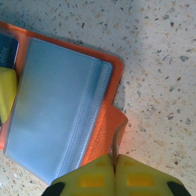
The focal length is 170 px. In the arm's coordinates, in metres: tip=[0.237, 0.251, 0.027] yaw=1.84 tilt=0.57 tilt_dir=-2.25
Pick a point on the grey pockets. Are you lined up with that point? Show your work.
Grey pockets: at (51, 114)
Where the gripper would land: (124, 155)
Error right in the image ≈ -0.052 m
Error up in the image ≈ 0.027 m
Image right, in the arm's axes = (cos(yaw), sin(yaw)) = (cos(1.84), sin(1.84)) = (-0.266, 0.964)
Image up, in the arm's axes = (-sin(yaw), cos(yaw)) = (-0.964, -0.266)
Move = error right × image right + error up × image up = -0.052 × (-0.266, 0.964) + 0.027 × (-0.964, -0.266) = (-0.012, -0.057) m
Target = tip + move = (0.237, 0.251) + (-0.012, -0.057) = (0.225, 0.194) m
Length of the move = √((-0.012)² + (-0.057)²) = 0.058 m
Lined up (within 0.02 m)? 0.058 ≥ 0.02, so no
